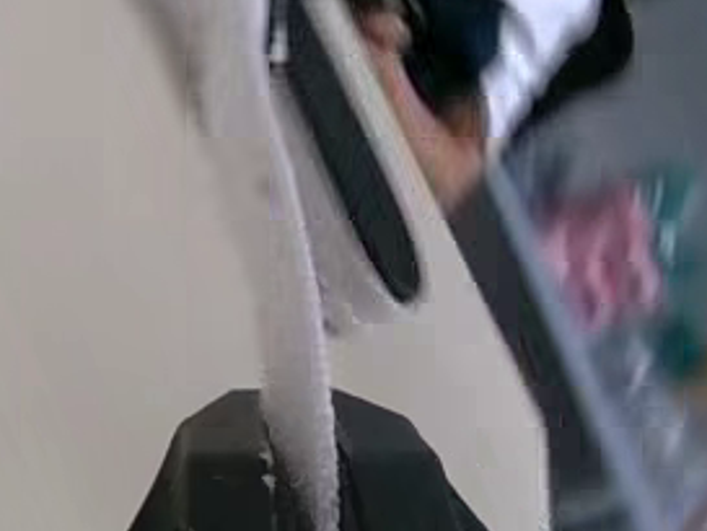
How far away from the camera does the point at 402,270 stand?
366 mm

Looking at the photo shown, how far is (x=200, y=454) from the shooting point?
0.236 ft

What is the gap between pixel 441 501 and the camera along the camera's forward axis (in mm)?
71

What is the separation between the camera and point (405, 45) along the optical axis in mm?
1001

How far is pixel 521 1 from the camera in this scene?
1.067 m

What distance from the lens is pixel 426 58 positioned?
1.022m

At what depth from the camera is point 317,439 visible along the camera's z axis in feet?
0.241

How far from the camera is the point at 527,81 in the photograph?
1140mm

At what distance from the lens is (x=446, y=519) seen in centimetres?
6.9
